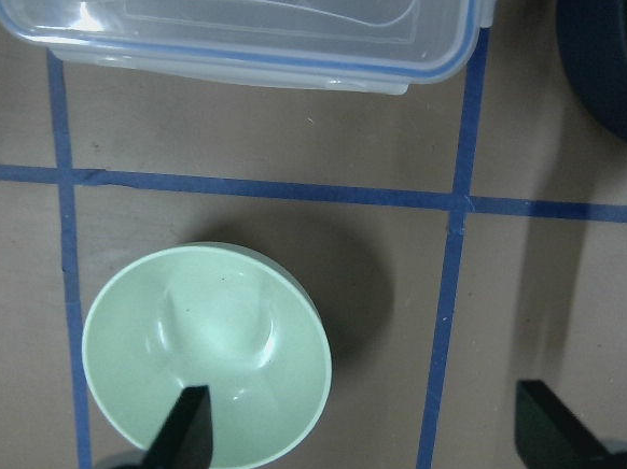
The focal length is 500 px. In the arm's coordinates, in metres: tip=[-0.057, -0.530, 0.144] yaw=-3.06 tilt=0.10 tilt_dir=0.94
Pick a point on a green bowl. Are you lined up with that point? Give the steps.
Green bowl: pixel (209, 353)
Where the gripper would land: (359, 262)
Gap right in the picture ≈ -0.096 m
Gap up in the picture ≈ -0.058 m
Picture right, in the arm's axes = (cos(yaw), sin(yaw)) = (cos(-3.06), sin(-3.06)) = (-0.997, -0.082)
Picture up, in the arm's axes = (-sin(yaw), cos(yaw)) = (0.082, -0.997)
Move = gap right × picture right + gap up × picture up = -0.096 × (-0.997, -0.082) + (-0.058) × (0.082, -0.997) = (0.091, 0.066) m
New position = tip + move = (-0.057, -0.530) + (0.091, 0.066) = (0.034, -0.464) m
Length of the move = √(0.091² + 0.066²) = 0.112 m
Lined up (within 0.02 m)? 0.112 ≥ 0.02, so no
